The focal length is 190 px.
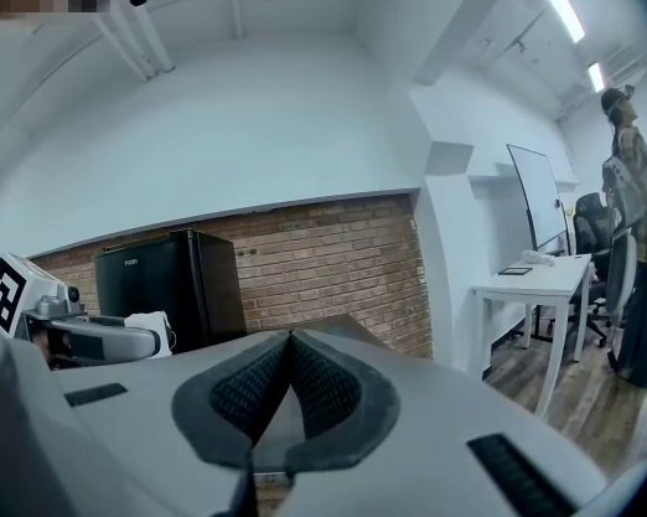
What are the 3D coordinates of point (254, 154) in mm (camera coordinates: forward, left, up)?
(891, 371, 577)

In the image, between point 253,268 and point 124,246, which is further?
point 253,268

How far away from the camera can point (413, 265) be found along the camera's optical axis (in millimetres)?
1206

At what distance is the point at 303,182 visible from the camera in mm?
942

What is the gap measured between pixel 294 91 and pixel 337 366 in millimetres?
1454

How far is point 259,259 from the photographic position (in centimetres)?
101.9

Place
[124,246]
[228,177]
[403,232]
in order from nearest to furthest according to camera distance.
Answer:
[124,246]
[228,177]
[403,232]

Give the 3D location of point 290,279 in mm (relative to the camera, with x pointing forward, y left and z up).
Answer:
(1051, 184, -122)

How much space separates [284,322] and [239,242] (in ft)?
1.739

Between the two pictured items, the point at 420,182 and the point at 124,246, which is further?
the point at 420,182

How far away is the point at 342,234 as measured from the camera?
1118 mm

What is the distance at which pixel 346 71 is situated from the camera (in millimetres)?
1037

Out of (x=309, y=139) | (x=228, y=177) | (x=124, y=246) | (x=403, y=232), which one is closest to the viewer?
(x=124, y=246)

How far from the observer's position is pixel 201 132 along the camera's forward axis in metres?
0.824

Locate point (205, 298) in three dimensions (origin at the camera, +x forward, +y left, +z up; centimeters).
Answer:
(45.5, 32.3, -11.8)

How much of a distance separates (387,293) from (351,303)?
0.240 m

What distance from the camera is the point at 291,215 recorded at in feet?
3.484

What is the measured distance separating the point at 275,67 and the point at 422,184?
4.343ft

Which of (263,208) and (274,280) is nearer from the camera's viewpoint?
(263,208)

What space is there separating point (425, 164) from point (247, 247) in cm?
116.1

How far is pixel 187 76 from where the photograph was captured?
0.786 meters

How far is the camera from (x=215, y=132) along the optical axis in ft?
2.764

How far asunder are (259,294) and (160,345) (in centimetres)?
92.9
